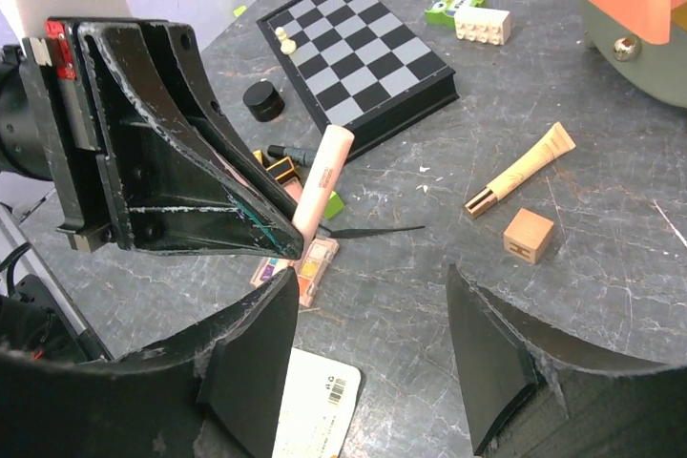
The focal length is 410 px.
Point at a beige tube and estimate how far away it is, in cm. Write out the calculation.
Position in the image: (555, 143)
Edge pixels: (464, 206), (567, 134)
Apparent span = √((567 − 464)² + (206 − 134)²) = 126 px
Actual span ≈ 12.4 cm
Distance = focal length × actual span / apparent span = 410 × 12.4 / 126 = 40.3 cm
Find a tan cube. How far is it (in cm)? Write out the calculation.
Position in the image: (528, 234)
Edge pixels: (517, 254), (538, 215)
Apparent span = √((538 − 517)² + (254 − 215)²) = 44 px
Actual span ≈ 3.7 cm
Distance = focal length × actual span / apparent span = 410 × 3.7 / 44 = 34.5 cm
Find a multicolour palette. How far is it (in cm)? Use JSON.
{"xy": [322, 248], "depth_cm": 41.6}
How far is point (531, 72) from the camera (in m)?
0.461
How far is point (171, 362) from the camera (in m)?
0.067
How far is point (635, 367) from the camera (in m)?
0.062
